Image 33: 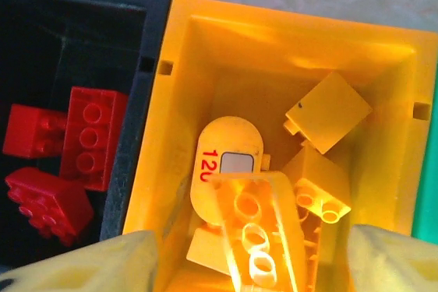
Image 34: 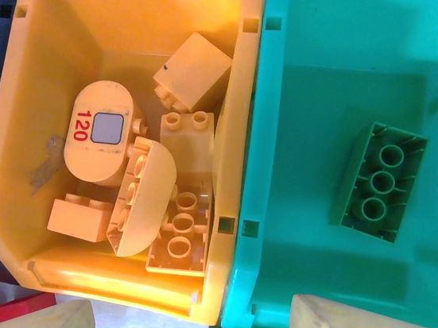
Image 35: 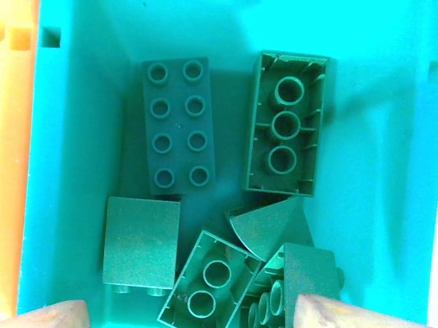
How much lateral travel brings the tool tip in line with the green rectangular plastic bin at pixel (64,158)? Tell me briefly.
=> Should be 1.5 in left.
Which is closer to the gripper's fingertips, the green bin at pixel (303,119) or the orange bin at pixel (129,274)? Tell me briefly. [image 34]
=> Closest is the orange bin.
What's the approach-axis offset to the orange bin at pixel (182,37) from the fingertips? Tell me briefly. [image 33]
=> Close to 2.8 in.
